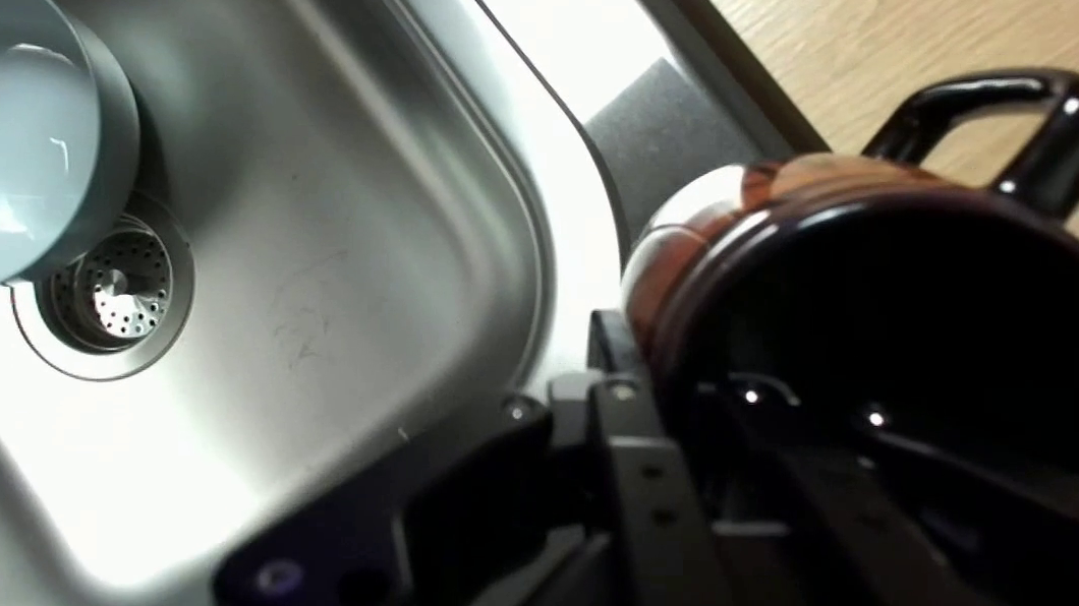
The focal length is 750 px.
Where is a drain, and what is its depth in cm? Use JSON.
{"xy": [101, 314], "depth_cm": 43.8}
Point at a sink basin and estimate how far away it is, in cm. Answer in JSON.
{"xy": [372, 202], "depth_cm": 41.8}
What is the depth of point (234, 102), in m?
0.43
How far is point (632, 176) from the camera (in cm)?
27.0
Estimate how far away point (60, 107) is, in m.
0.44
